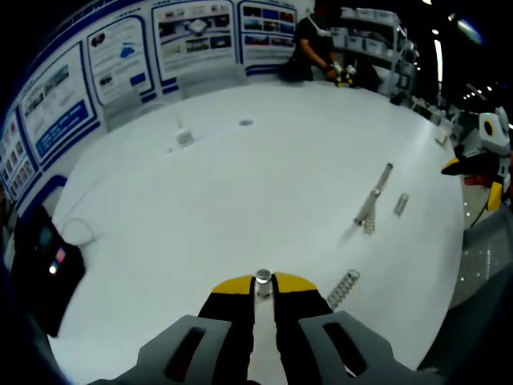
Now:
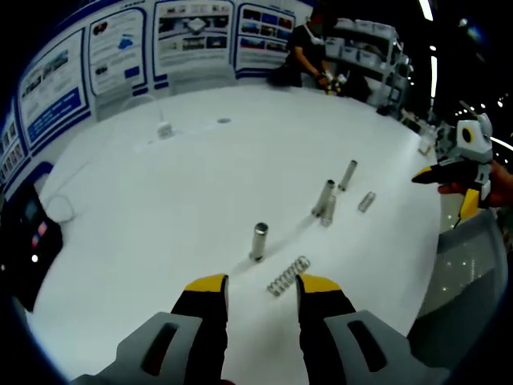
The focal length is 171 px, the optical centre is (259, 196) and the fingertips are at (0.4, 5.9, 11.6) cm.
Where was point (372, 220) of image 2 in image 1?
[408, 223]
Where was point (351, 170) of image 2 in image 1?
[387, 173]
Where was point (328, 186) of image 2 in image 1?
[372, 195]
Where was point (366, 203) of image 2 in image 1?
[401, 205]
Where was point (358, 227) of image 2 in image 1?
[396, 231]
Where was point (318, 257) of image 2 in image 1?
[363, 267]
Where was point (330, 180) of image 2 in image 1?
[374, 189]
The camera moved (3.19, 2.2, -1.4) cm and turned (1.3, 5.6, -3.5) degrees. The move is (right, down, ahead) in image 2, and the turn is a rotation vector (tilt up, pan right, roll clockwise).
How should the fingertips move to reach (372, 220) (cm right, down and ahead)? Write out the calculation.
Match in image 1: (408, 223)
Lens distortion: too large to triangulate
Depth by eye ≈ 22.7 cm
Right of the camera ≈ 18.1 cm
Down from the camera ≈ 3.9 cm
From the fingertips = (right, down, depth) - fingertips = (18.1, 3.9, 22.7) - (0.4, 5.9, 11.6) = (17.7, -2.0, 11.1) cm
Is that point where the fingertips would close? no
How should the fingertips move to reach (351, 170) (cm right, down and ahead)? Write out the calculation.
Match in image 1: (387, 173)
Lens distortion: significant, but it mostly cancels in the depth
Without the rotation = (387, 173) rotated by (-1.3, -5.6, 3.5) degrees = (363, 185)
Parallax in y = 185 - 170 = 15 px
Pixels from centre = 185 - 196 = -11 px
Depth = (focal length · move down - pixels from centre · move ahead) / parallax = (171 · 2.2 - (-11) · (-1.4)) / 15 = (376.2 - 15.4) / 15 = 360.8 / 15 = 24.1 cm
Right of the camera ≈ 14.7 cm
Down from the camera ≈ -4.2 cm
From the fingertips = (right, down, depth) - fingertips = (14.7, -4.2, 24.1) - (0.4, 5.9, 11.6) = (14.3, -10.1, 12.5) cm
Is that point where the fingertips would close? no
